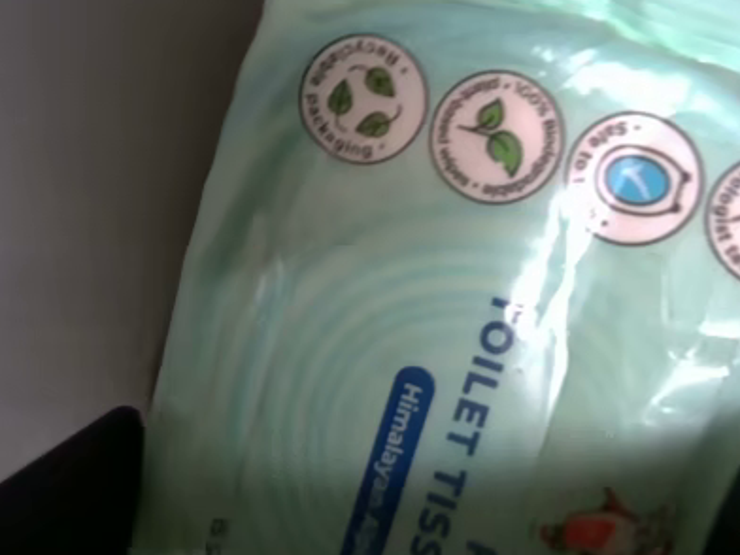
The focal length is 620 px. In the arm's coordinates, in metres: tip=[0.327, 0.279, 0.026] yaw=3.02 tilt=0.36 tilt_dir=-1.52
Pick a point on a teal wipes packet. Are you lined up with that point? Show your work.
Teal wipes packet: pixel (552, 140)
Going straight down, the gripper lands at: (370, 441)
Gap right in the image ≈ 0.021 m
Gap up in the image ≈ 0.046 m
Image right, in the arm's axes = (cos(yaw), sin(yaw)) = (cos(3.02), sin(3.02)) = (-0.993, 0.121)
Image up, in the arm's axes = (-sin(yaw), cos(yaw)) = (-0.121, -0.993)
Move = gap right · image right + gap up · image up = 0.021 · (-0.993, 0.121) + 0.046 · (-0.121, -0.993) = (-0.026, -0.043) m
Target = tip + move = (0.327, 0.279) + (-0.026, -0.043) = (0.301, 0.236) m
Distance to move = √((-0.026)² + (-0.043)²) = 0.050 m
Lined up (within 0.02 m)? 0.050 ≥ 0.02, so no
